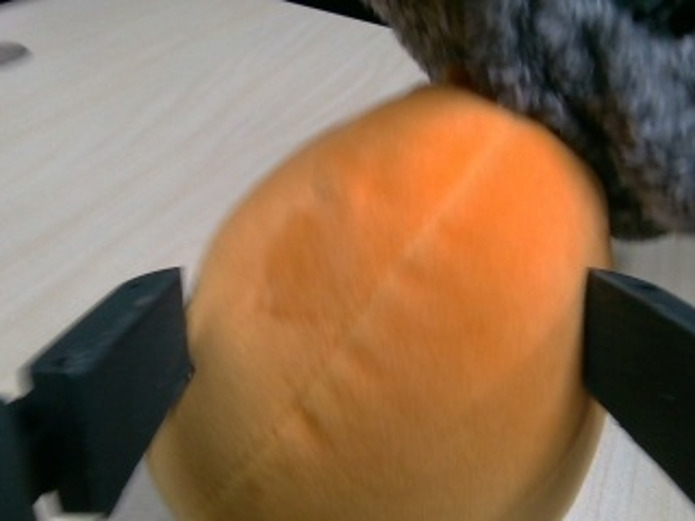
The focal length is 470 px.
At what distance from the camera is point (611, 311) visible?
8.3 centimetres

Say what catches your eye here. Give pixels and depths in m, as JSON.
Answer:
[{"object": "round orange soft ball", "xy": [389, 315], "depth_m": 0.094}]

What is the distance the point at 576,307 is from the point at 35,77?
0.437 metres

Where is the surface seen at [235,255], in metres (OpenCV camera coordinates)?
(-0.024, -0.001, 0.102)

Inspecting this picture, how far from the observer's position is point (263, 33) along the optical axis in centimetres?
45.4

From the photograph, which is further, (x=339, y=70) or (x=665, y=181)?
(x=339, y=70)

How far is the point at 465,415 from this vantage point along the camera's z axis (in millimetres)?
92

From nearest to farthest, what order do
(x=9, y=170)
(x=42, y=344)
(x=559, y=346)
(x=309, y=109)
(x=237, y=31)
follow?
1. (x=559, y=346)
2. (x=42, y=344)
3. (x=9, y=170)
4. (x=309, y=109)
5. (x=237, y=31)

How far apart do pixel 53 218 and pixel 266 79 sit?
0.669 ft

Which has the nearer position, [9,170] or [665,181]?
[665,181]

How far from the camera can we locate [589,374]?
0.293 ft

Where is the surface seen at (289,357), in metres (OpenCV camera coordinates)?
(-0.012, 0.020, 0.096)

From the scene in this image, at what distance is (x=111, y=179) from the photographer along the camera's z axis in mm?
281

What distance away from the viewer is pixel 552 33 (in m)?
0.112

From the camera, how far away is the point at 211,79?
38.0 centimetres

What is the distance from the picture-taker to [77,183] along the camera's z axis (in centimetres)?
27.7

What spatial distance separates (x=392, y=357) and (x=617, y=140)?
0.260 feet

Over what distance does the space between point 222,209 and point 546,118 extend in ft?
0.627
